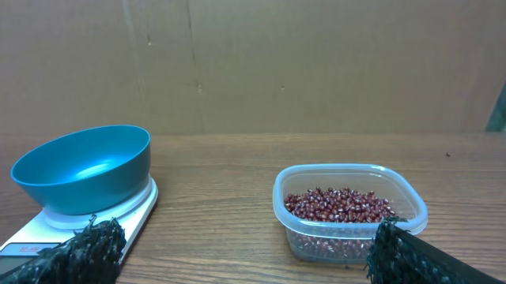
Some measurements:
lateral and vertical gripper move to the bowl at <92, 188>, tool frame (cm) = left by 18.7 and down by 10.3
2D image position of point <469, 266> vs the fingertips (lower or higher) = lower
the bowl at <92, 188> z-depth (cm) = 29.8
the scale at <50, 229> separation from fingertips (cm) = 35.8
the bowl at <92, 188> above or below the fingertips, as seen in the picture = above
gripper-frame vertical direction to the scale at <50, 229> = down
